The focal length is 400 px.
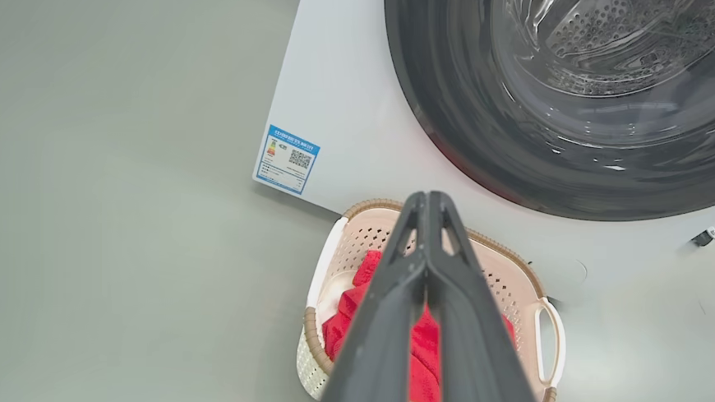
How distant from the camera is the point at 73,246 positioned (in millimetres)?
514

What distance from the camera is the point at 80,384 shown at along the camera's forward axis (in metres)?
0.434

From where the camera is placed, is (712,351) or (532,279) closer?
(532,279)

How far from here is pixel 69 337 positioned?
1.492ft

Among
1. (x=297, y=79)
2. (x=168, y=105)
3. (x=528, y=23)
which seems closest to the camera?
(x=528, y=23)

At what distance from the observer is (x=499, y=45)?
394mm

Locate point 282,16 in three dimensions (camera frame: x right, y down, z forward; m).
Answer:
(-0.178, -0.445, 0.994)

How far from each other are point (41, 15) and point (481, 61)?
0.740 metres

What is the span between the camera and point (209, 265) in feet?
1.826

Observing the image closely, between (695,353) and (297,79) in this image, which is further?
(695,353)

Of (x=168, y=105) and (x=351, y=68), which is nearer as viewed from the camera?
(x=351, y=68)

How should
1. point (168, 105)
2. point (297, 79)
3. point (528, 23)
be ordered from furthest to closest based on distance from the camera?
point (168, 105), point (297, 79), point (528, 23)

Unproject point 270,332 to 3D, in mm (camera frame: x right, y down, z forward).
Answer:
(-106, 165, 529)

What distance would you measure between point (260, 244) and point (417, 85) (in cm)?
32.6

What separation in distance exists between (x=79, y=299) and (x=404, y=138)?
40.3 cm

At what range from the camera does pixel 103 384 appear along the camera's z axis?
44.0cm

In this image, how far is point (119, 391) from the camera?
0.441m

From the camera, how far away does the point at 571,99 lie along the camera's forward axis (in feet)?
1.395

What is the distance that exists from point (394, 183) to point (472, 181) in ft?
0.347

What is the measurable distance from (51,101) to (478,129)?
0.600 metres

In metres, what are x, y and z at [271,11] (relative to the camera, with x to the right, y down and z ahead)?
(-0.203, -0.453, 0.992)

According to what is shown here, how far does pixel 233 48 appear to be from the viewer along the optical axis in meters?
0.852

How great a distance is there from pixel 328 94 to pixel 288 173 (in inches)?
6.02
